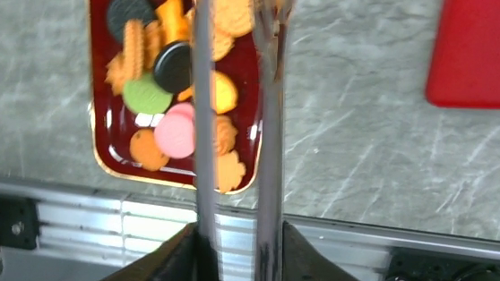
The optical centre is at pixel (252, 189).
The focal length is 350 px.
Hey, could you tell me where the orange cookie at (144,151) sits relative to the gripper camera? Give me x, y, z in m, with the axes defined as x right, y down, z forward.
(-0.110, -0.039, 0.359)

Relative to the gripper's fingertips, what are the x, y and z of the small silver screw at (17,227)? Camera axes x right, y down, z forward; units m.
(-0.272, 0.027, 0.263)

